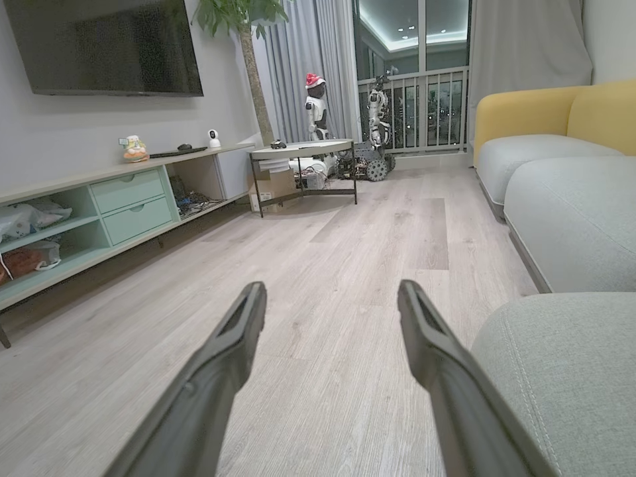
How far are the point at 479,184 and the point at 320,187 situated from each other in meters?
1.35

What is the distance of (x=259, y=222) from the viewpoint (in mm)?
2335

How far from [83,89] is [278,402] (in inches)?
73.21

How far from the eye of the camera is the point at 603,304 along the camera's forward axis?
42.1cm

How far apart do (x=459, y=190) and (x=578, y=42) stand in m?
1.72

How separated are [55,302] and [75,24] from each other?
1.40m

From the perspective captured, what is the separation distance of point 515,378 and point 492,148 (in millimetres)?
2083

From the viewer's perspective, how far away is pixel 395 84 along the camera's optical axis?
370.0cm

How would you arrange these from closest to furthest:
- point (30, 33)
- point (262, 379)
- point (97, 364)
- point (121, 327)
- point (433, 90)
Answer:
point (262, 379)
point (97, 364)
point (121, 327)
point (30, 33)
point (433, 90)

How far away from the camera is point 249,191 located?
251.9 cm

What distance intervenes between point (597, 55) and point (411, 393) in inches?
126.68

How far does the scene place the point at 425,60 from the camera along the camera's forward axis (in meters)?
3.56

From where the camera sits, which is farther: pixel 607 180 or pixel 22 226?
pixel 22 226

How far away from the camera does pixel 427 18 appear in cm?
343.7

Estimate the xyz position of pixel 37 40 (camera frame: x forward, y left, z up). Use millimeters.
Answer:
(1527, 1308, 923)

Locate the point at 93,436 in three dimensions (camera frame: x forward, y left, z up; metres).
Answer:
(0.788, 0.532, -0.471)

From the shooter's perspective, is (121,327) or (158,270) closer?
(121,327)

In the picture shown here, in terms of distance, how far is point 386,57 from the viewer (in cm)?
370.6

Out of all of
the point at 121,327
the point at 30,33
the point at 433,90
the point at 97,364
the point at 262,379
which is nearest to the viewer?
the point at 262,379

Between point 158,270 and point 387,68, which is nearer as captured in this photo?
point 158,270

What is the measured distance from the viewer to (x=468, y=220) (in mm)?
1844

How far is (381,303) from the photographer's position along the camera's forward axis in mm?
1163

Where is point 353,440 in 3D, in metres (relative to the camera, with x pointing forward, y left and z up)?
(0.685, -0.075, -0.422)
